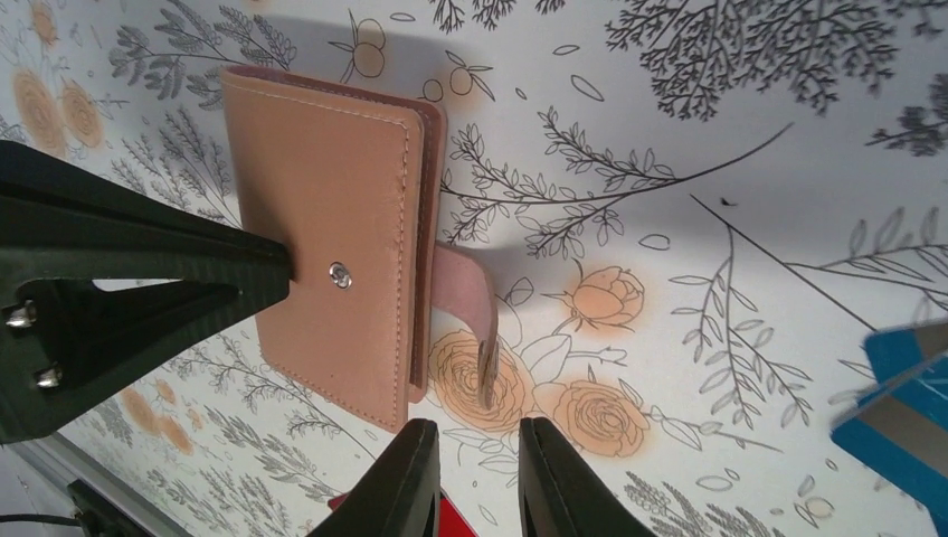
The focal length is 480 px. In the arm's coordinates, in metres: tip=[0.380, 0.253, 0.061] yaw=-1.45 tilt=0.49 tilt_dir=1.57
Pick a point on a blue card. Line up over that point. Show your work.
Blue card: pixel (903, 416)
Going straight down, the gripper lands at: (569, 334)
Error right in the picture ≈ 0.074 m
Error up in the picture ≈ -0.001 m
Picture right, in the arm's axes = (cos(yaw), sin(yaw)) = (cos(-1.45), sin(-1.45)) = (0.121, -0.993)
Picture up, in the arm's axes = (-sin(yaw), cos(yaw)) = (0.993, 0.121)
Move = error right × picture right + error up × picture up = 0.074 × (0.121, -0.993) + (-0.001) × (0.993, 0.121) = (0.008, -0.074) m
New position = tip + move = (0.380, 0.253) + (0.008, -0.074) = (0.388, 0.179) m
Distance to move = √(0.008² + (-0.074)²) = 0.074 m
Lined up before the move (within 0.02 m)? 0.074 ≥ 0.02, so no
